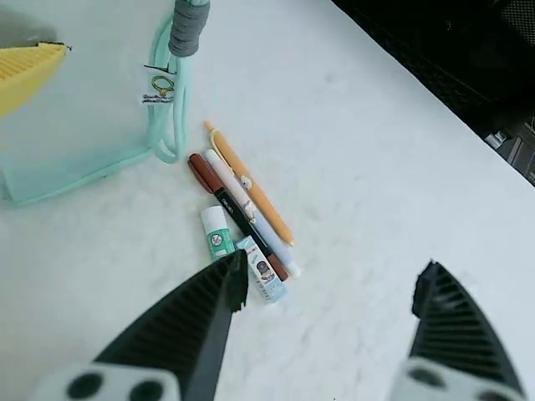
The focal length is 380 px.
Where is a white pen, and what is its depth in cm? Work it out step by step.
Pixel: (266, 231)
Edges: (207, 150), (298, 275)
Size in the image = √((298 - 207)² + (275 - 150)²) = 155 px
Actual size ≈ 14.6 cm
Distance from the camera = focal length × actual size / size in the image = 380 × 14.6 / 155 = 35.8 cm
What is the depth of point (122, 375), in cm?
7.5
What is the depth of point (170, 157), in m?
0.344
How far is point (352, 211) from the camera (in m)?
0.392
